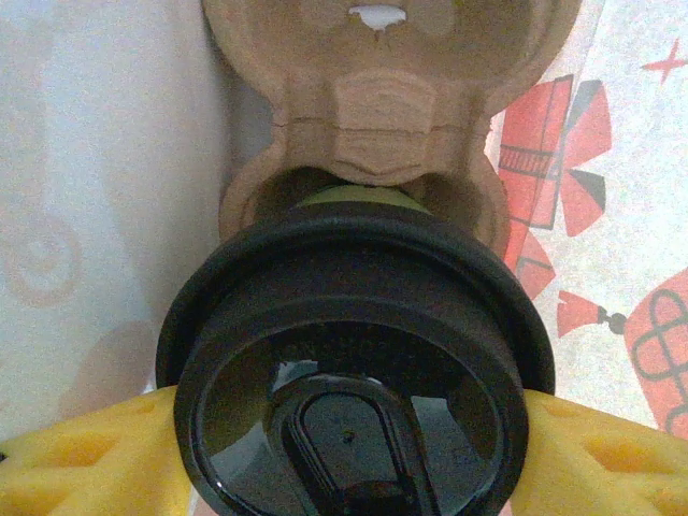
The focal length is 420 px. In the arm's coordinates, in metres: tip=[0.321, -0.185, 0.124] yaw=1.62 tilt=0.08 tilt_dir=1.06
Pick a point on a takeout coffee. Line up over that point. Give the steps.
Takeout coffee: pixel (355, 388)
Spot straight below the gripper: (349, 411)
Offset right in the picture ≈ 0.000 m
Offset up in the picture ≈ 0.019 m
Picture right, in the arm's axes = (cos(yaw), sin(yaw)) = (cos(1.62), sin(1.62)) = (-0.049, 0.999)
Picture up, in the arm's axes = (-sin(yaw), cos(yaw)) = (-0.999, -0.049)
Move = offset right × picture right + offset up × picture up = 0.000 × (-0.049, 0.999) + 0.019 × (-0.999, -0.049) = (-0.019, -0.001) m
Target = tip + move = (0.321, -0.185) + (-0.019, -0.001) = (0.302, -0.186) m
Distance to move = √((-0.019)² + (-0.001)²) = 0.019 m
Lined up before moving (within 0.02 m)? 0.019 < 0.02, so yes
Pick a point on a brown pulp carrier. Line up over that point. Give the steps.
Brown pulp carrier: pixel (376, 97)
Spot straight below the gripper: (349, 411)
Offset right in the picture ≈ 0.012 m
Offset up in the picture ≈ 0.055 m
Picture right, in the arm's axes = (cos(yaw), sin(yaw)) = (cos(1.62), sin(1.62)) = (-0.049, 0.999)
Picture up, in the arm's axes = (-sin(yaw), cos(yaw)) = (-0.999, -0.049)
Move = offset right × picture right + offset up × picture up = 0.012 × (-0.049, 0.999) + 0.055 × (-0.999, -0.049) = (-0.056, 0.009) m
Target = tip + move = (0.321, -0.185) + (-0.056, 0.009) = (0.265, -0.176) m
Distance to move = √((-0.056)² + 0.009²) = 0.057 m
Lined up before moving (within 0.02 m)? 0.057 ≥ 0.02, so no
